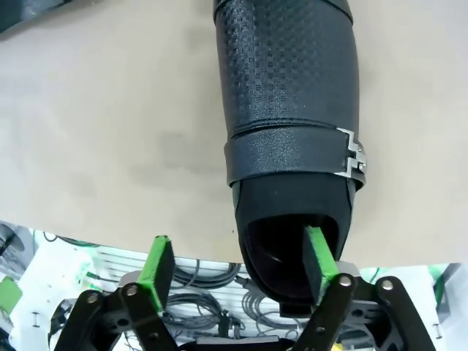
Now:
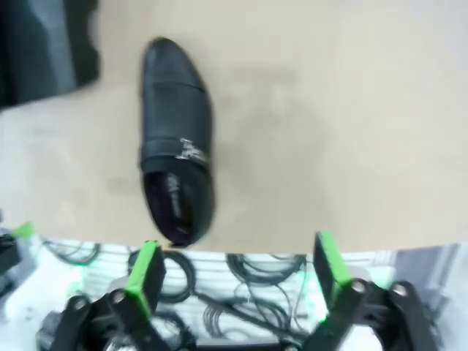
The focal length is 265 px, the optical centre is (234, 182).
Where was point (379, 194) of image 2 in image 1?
out of view
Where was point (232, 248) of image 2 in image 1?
hidden
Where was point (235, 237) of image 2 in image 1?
hidden
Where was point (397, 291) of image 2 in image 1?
on the gripper
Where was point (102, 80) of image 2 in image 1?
out of view
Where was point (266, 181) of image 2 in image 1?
[406, 184]
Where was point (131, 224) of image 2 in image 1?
[173, 231]
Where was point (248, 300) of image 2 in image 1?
hidden
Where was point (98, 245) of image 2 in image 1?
hidden
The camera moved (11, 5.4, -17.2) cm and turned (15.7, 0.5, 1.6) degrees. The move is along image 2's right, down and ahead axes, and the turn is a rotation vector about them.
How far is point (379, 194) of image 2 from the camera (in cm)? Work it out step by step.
Match in image 1: out of view, so can't triangulate
Depth by eye ≈ 35.8 cm
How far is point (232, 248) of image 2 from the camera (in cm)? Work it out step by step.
Match in image 1: hidden, so can't triangulate
Depth by eye ≈ 41.3 cm
